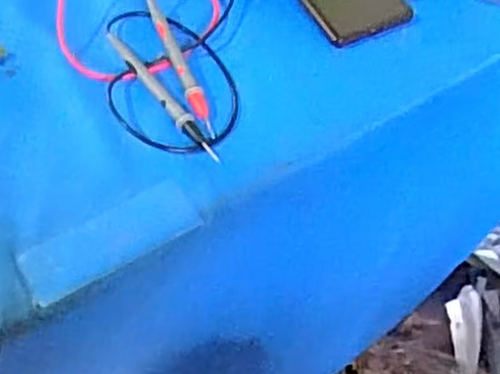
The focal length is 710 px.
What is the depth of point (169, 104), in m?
0.508
